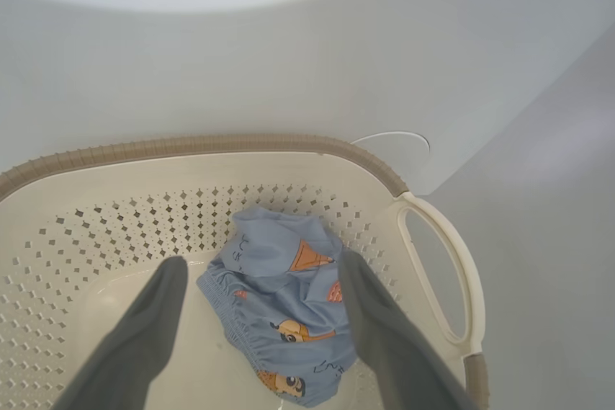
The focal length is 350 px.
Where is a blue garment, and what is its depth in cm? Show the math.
Location: (268, 282)
Opposite edges: (241, 211), (336, 386)
Span in the image = √((336 − 241)² + (386 − 211)²) = 199 px
Real span ≈ 16.4 cm
Distance from the camera = focal length × real span ÷ span in the image = 350 × 16.4 ÷ 199 = 28.8 cm
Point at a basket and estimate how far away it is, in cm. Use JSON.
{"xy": [57, 242], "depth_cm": 26.9}
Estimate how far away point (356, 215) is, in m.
0.299
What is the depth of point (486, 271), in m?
0.393
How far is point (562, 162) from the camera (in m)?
0.489
